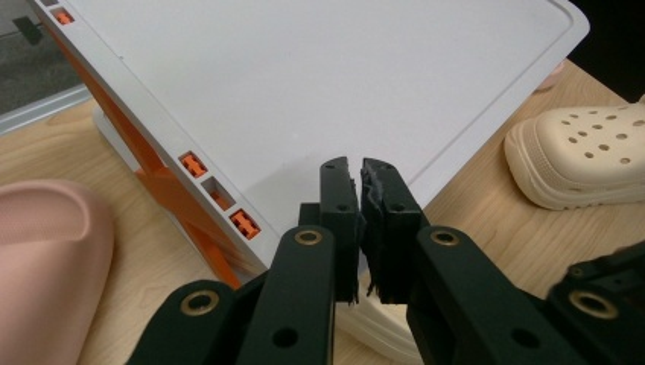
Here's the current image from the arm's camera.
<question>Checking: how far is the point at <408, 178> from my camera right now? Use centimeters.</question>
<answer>12.2 centimeters or so.</answer>
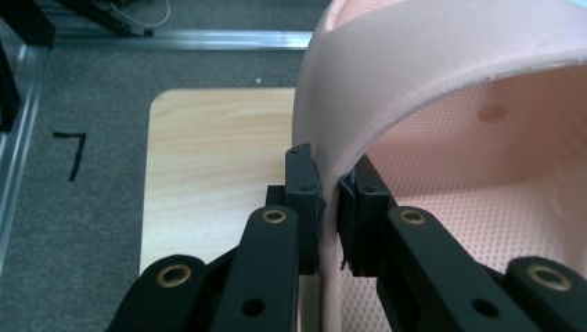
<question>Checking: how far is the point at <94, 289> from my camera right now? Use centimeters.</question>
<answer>81.7 centimeters or so.</answer>
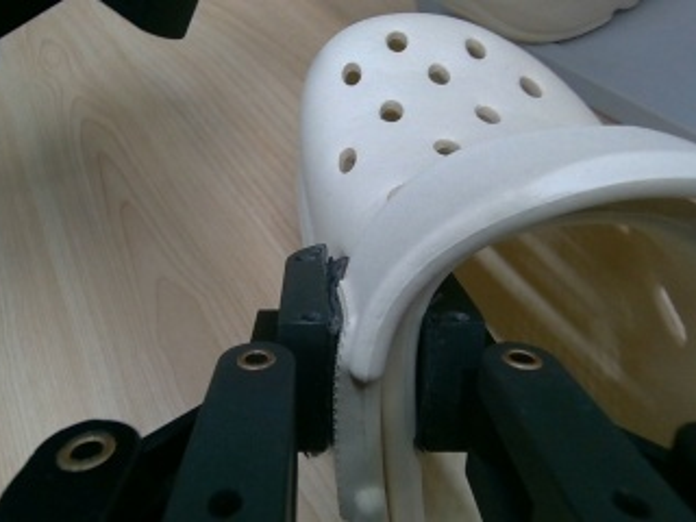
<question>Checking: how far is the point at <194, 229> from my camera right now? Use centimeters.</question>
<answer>22.5 centimeters or so.</answer>
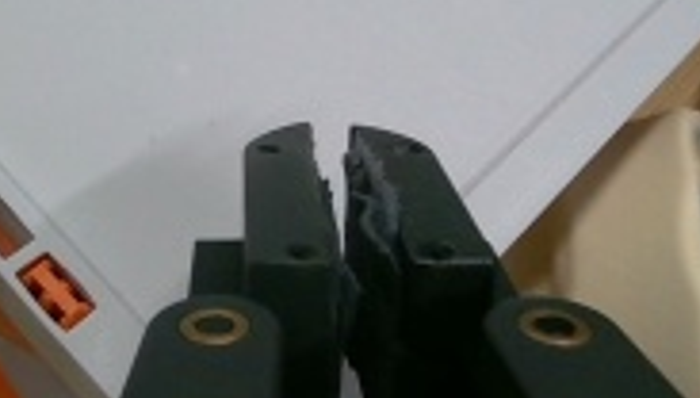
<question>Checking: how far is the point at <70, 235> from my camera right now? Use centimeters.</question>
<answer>10.3 centimeters or so.</answer>
